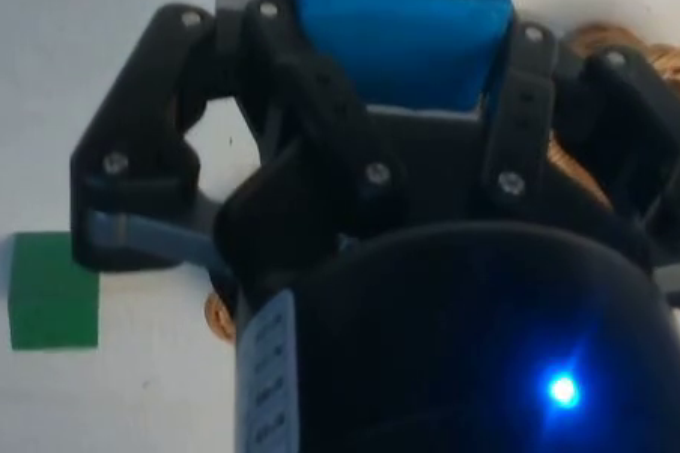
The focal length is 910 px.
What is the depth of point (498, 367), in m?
0.105
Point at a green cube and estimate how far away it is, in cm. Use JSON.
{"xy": [54, 295], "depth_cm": 51.0}
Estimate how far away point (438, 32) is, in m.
0.184
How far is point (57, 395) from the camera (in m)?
0.661
